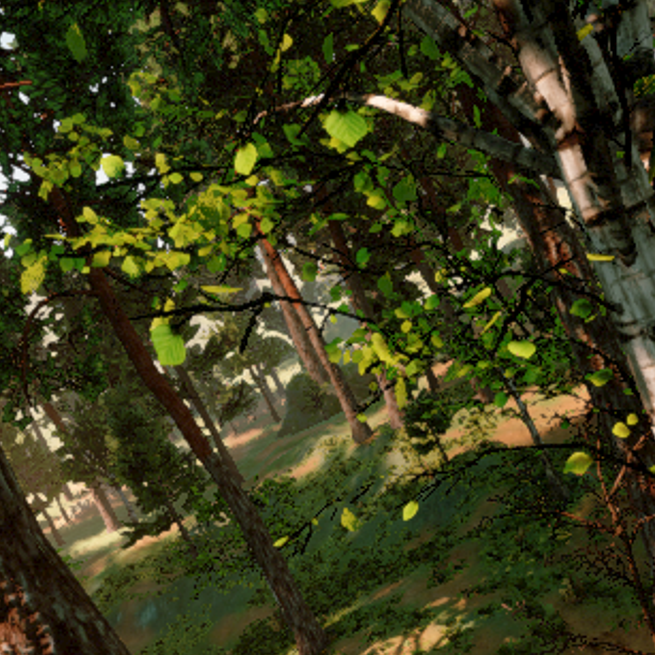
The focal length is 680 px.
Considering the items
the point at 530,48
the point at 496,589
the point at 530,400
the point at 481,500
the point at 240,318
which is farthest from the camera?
the point at 240,318

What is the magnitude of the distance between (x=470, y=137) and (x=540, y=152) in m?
0.59

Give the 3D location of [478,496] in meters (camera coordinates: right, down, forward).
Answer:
(5.19, 5.79, 22.18)

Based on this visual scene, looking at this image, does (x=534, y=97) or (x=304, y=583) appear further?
(x=304, y=583)

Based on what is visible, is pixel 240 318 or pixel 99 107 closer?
pixel 99 107

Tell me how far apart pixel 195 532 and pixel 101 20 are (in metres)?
29.9

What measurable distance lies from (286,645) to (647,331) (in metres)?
18.1

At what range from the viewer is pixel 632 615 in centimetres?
1233

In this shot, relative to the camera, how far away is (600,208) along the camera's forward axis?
15.5 feet

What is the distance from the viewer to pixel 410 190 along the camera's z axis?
17.8 feet

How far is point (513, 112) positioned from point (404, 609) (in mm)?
14044

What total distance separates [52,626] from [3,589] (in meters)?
0.58

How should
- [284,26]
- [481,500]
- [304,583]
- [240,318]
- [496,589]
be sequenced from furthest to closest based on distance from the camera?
[240,318], [304,583], [481,500], [496,589], [284,26]

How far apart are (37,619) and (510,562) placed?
1285 centimetres

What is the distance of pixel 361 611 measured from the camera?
60.0 ft

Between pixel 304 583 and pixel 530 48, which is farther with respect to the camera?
pixel 304 583

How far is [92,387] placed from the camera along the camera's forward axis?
1578 cm

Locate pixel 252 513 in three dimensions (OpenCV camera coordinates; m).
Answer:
(-1.82, 4.78, 16.99)

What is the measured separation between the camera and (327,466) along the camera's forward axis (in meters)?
35.8

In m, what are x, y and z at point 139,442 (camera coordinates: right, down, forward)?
(-9.05, 5.89, 33.96)

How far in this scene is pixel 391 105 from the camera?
6047 mm

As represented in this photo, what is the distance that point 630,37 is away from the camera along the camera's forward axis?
539 centimetres

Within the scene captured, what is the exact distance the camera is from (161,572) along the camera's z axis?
114 feet
